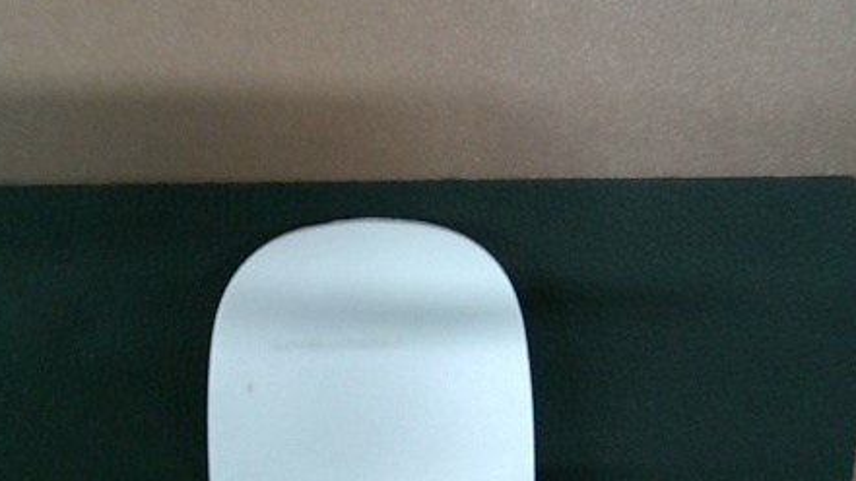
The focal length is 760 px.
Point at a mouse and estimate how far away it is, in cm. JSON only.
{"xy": [367, 388], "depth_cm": 13.6}
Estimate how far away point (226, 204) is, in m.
0.143
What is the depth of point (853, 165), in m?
0.148
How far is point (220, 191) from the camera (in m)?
0.142
